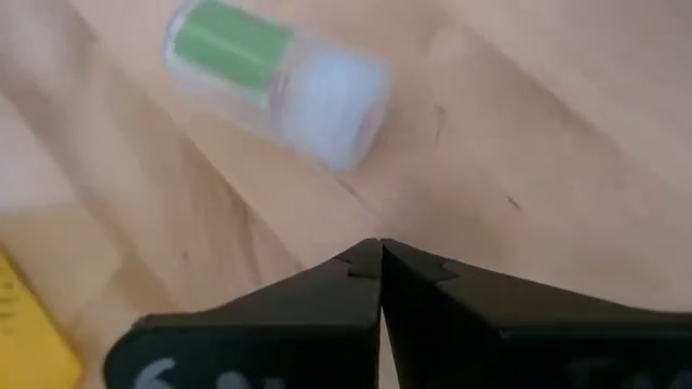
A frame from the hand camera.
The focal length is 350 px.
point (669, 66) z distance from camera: 9 cm
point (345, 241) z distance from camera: 11 cm
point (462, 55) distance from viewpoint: 10 cm
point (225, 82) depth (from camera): 11 cm
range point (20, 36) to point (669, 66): 22 cm
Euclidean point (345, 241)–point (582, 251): 6 cm
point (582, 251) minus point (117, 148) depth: -3 cm
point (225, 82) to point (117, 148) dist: 5 cm
